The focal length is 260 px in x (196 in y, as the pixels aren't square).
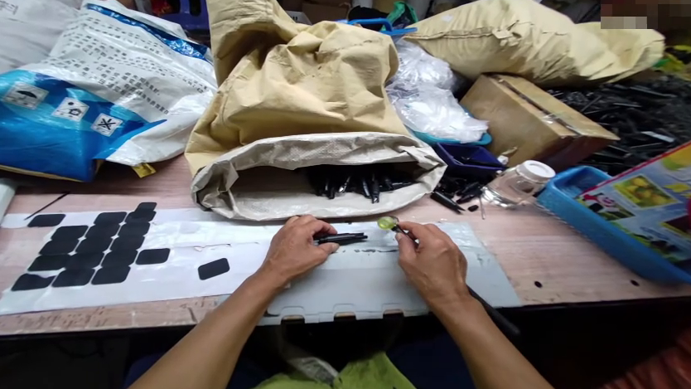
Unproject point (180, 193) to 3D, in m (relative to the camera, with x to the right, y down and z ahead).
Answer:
(-0.302, -0.002, 0.467)

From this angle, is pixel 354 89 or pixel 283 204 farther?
pixel 283 204

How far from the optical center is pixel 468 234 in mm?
507

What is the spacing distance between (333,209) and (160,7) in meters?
3.31

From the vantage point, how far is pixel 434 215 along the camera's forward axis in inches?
20.83

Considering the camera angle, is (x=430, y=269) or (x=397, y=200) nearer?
(x=430, y=269)

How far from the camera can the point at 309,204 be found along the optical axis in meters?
0.46

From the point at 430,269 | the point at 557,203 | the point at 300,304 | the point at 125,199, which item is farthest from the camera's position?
the point at 557,203

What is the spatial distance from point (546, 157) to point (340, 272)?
20.44 inches

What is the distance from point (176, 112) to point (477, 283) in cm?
71.7

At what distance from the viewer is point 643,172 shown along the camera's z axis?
0.46 m

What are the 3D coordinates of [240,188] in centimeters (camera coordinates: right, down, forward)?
(-19.1, -1.5, 46.8)

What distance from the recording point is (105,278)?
360mm

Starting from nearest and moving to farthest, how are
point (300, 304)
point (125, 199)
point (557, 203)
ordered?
point (300, 304), point (125, 199), point (557, 203)

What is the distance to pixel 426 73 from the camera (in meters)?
0.70

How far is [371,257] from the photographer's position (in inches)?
17.43

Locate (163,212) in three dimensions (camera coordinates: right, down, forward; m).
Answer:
(-0.302, 0.039, 0.430)

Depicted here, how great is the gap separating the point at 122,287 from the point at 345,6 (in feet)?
11.92

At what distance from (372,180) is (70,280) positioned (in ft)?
1.58

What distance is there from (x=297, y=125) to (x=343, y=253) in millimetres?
290

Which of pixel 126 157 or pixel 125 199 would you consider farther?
pixel 125 199

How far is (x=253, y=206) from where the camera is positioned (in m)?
0.45

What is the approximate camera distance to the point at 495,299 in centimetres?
43.8
